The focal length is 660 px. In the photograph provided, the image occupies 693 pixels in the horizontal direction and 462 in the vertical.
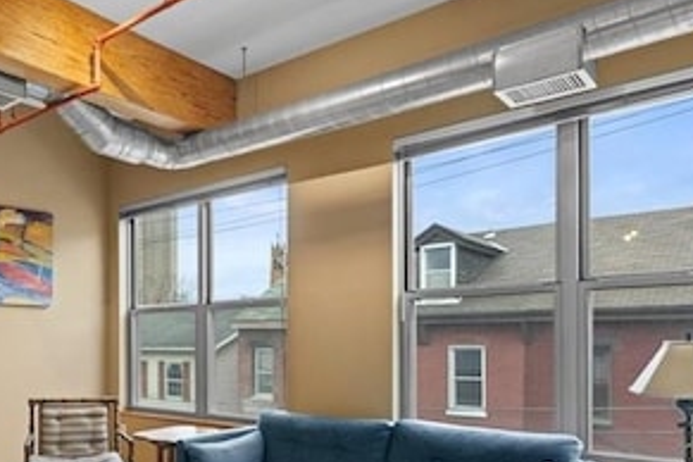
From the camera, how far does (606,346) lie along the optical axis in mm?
3665

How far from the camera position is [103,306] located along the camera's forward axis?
5.54 metres

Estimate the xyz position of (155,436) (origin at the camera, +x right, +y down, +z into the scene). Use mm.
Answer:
(-1187, 1291, 3904)

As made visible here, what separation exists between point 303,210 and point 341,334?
2.93 feet

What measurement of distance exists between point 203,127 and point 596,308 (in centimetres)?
270

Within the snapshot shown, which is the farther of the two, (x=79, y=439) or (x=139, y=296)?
(x=139, y=296)

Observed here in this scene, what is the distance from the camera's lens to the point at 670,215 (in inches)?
143

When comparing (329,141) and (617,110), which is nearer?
(617,110)

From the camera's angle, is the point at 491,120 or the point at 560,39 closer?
the point at 560,39

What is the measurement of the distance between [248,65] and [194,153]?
76cm

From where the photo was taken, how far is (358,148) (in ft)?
14.7

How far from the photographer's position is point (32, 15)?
3474 mm

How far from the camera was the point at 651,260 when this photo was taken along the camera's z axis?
11.9ft

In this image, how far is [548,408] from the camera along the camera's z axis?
3722mm

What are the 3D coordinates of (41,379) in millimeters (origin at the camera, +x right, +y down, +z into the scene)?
(-2447, 1181, 4886)

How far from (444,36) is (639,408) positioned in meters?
2.26

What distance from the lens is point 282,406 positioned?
15.4 feet

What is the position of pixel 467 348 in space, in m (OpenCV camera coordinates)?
(0.67, 0.70, 4.03)

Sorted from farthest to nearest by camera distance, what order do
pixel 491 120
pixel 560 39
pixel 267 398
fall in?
pixel 267 398
pixel 491 120
pixel 560 39

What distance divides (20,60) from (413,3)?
2242 millimetres

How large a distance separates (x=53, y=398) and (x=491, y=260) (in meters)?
3.16

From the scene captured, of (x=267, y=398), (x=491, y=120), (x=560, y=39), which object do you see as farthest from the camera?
(x=267, y=398)

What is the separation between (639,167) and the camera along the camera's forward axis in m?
3.74
